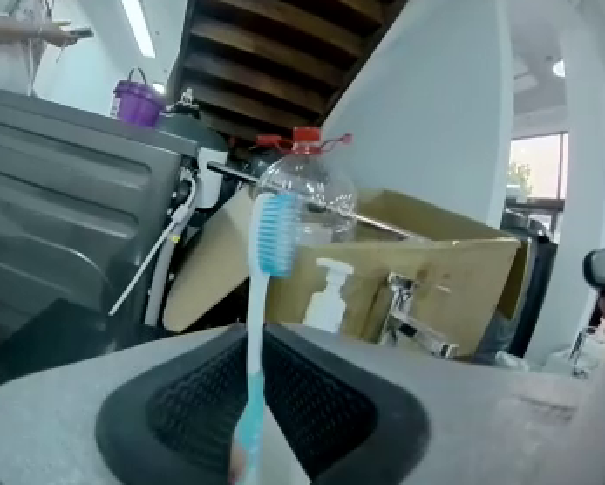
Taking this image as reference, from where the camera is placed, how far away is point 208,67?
1608 mm

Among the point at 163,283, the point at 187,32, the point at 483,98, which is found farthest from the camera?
the point at 187,32

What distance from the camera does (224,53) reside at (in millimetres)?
1590

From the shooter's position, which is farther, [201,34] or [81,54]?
[81,54]

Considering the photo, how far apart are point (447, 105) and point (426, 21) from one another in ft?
2.276

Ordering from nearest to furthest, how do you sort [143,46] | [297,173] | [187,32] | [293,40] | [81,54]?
[297,173] < [187,32] < [293,40] < [81,54] < [143,46]

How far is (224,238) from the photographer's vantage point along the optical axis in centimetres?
53.7

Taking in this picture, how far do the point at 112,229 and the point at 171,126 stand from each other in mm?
843

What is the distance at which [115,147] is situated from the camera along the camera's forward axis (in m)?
0.368

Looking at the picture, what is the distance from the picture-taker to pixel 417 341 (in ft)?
1.198

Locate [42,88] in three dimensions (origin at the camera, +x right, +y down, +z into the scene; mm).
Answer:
(-2277, -1292, 1379)

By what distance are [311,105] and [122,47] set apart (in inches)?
111.46

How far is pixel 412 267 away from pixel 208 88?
2131 mm

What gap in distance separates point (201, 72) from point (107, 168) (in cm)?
177.5

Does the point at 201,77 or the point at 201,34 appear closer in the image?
the point at 201,34

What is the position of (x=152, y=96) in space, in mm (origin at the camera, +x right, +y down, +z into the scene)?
(-438, -424, 619)

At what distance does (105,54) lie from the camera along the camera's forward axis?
6.861 feet

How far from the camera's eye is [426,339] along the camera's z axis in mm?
354

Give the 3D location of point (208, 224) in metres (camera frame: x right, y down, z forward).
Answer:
(-0.273, -0.049, 0.733)

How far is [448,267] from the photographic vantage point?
49.0cm

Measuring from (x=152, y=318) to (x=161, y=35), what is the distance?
3.600m

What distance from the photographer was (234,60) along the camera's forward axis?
1654mm

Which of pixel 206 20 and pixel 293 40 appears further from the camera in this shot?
pixel 293 40
